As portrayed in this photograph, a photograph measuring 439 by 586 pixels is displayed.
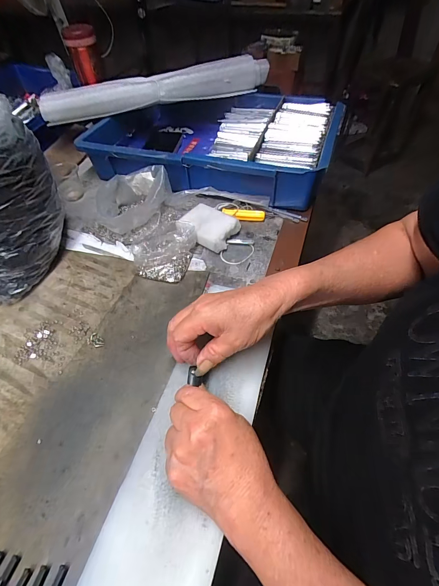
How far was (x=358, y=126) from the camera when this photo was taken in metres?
1.869

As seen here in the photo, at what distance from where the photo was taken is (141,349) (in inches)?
13.96

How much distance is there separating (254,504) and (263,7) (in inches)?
77.18

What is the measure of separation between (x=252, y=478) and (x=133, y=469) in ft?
0.370

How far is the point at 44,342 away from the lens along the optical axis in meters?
0.362

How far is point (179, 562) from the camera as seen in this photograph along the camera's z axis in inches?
9.04

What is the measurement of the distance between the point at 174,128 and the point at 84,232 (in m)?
0.380

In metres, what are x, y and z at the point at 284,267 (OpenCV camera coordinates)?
(0.090, -0.035, 0.419)

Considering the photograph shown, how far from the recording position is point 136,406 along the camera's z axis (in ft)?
1.025

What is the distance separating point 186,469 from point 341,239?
135.2 cm

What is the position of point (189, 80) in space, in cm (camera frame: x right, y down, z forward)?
(-5.6, -39.7, 56.9)

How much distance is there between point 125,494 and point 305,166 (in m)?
0.472

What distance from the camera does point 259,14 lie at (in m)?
1.493

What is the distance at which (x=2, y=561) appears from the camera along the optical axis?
23.7 centimetres

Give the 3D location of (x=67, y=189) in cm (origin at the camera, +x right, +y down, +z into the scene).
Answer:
(-27.6, -18.7, 55.3)

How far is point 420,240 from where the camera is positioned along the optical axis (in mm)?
300

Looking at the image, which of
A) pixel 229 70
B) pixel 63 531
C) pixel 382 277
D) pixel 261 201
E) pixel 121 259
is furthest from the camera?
pixel 229 70

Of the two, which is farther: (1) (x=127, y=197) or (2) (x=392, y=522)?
(1) (x=127, y=197)

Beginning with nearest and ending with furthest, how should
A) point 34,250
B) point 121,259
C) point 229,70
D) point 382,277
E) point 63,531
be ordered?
point 63,531 < point 382,277 < point 34,250 < point 121,259 < point 229,70

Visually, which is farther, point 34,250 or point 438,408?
point 34,250

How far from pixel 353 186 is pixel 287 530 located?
1.731 meters

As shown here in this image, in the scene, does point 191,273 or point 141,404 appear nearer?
point 141,404

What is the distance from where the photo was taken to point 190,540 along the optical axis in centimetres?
23.8
